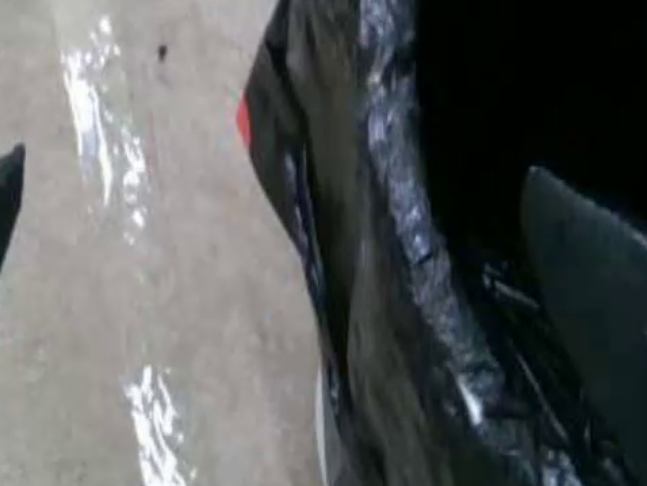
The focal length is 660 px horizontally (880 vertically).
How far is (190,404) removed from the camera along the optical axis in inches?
15.80

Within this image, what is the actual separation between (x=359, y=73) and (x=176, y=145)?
1.006 feet

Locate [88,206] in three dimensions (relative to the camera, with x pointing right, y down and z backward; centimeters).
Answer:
(-15.8, -1.8, -43.1)

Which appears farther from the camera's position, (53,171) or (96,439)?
(53,171)

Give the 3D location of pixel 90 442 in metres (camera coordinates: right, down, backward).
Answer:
(-0.138, 0.089, -0.384)

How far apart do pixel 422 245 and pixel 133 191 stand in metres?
0.324

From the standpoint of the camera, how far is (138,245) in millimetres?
431

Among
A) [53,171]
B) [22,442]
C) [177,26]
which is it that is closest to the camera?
[22,442]

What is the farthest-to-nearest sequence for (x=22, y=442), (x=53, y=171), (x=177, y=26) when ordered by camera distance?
(x=177, y=26)
(x=53, y=171)
(x=22, y=442)

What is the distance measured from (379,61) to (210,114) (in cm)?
31.9

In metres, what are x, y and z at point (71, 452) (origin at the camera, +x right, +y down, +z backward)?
(-0.149, 0.093, -0.380)

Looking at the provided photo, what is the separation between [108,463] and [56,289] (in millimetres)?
93

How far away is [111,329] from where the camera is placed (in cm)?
40.9

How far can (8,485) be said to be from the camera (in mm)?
368

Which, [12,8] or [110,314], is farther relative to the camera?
[12,8]

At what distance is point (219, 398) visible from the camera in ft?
1.331

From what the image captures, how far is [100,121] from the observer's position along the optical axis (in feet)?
1.488

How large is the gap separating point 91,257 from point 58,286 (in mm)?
25

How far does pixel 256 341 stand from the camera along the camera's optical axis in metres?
0.421

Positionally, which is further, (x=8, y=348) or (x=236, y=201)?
(x=236, y=201)

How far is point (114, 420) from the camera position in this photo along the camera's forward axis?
39.0cm

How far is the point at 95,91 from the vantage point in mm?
460

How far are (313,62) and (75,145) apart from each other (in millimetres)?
296
